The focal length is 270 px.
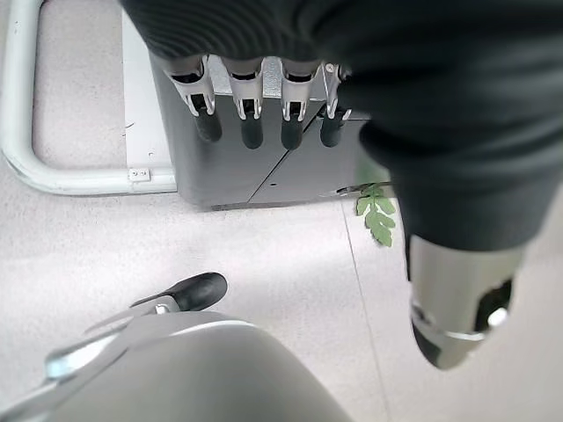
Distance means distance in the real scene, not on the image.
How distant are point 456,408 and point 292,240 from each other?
0.645 m

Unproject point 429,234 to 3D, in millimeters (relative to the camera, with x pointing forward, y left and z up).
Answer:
(72, -37, -2)

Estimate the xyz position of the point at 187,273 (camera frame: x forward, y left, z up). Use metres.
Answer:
(0.592, 0.215, -0.101)

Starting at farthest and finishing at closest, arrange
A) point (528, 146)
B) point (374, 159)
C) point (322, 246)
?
point (322, 246)
point (374, 159)
point (528, 146)

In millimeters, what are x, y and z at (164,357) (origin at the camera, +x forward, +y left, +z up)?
(181, 80, -86)

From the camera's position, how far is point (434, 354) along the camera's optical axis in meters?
0.094

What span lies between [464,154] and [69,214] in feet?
2.181

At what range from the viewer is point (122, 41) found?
2.049 ft

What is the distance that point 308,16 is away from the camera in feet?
0.207

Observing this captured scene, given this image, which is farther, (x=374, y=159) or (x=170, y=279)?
(x=170, y=279)

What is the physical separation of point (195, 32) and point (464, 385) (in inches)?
39.47

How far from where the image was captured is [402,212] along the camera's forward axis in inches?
3.09

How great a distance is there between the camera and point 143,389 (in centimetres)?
14.8

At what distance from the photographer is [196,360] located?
0.182 metres

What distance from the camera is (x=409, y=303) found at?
0.771 m

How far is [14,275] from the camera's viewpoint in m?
0.497

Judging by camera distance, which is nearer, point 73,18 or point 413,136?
point 413,136

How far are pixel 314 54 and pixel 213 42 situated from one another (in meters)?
0.031

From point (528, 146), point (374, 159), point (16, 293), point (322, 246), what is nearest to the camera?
point (528, 146)

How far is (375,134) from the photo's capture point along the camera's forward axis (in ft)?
0.231

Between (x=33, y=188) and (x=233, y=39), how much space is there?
0.643 m

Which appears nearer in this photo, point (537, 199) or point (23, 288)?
point (537, 199)

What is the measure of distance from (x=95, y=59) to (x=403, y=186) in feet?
2.566
